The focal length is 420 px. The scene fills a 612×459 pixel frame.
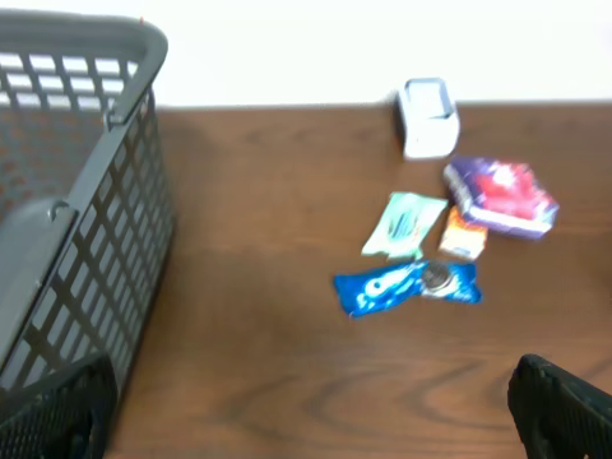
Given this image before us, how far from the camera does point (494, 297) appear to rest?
549 mm

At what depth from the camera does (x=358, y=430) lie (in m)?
0.442

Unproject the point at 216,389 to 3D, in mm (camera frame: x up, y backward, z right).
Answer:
(-179, -464, -101)

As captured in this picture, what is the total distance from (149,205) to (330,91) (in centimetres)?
47.1

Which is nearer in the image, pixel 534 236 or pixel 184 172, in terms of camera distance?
pixel 534 236

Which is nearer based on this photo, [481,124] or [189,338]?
[189,338]

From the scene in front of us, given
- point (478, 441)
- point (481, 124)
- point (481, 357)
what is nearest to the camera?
point (478, 441)

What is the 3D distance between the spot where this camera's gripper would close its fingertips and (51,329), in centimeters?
24.1

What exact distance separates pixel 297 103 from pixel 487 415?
609 millimetres

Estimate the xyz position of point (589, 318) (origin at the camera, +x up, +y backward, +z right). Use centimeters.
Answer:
(-11.6, -53.2, 37.0)

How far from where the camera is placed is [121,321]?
39.1cm

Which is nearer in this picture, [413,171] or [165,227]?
[165,227]

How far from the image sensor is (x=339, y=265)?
1.879 ft

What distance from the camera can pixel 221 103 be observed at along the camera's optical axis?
793mm

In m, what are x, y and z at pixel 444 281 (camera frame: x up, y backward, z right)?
(-0.067, -0.532, 0.178)

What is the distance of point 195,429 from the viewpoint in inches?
17.23

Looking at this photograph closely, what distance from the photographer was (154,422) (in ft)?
1.443

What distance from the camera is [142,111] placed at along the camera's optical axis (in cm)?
38.9

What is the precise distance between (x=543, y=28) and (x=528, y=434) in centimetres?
83.6

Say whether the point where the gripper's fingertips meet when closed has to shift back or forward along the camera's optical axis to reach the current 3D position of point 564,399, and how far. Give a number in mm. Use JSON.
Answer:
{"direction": "back", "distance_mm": 20}

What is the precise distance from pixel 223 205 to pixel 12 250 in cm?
28.0

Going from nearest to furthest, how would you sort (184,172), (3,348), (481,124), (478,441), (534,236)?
(3,348) → (478,441) → (534,236) → (184,172) → (481,124)

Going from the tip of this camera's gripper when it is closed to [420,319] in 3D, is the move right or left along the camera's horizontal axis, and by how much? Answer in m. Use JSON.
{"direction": "right", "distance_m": 0.146}

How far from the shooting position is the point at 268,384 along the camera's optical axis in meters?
0.470

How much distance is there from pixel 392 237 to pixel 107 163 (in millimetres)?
392

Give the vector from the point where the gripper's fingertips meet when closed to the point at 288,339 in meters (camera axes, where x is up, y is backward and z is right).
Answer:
(-0.100, -0.408, -0.021)

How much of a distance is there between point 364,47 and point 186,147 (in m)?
0.356
